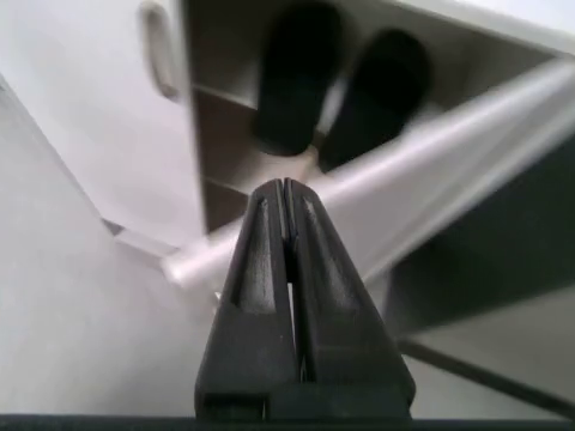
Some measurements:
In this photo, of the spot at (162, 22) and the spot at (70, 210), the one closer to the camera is the spot at (162, 22).
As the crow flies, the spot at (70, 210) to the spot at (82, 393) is 49.3 centimetres.
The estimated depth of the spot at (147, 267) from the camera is 105.8 centimetres.
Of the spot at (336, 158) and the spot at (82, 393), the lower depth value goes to the spot at (336, 158).
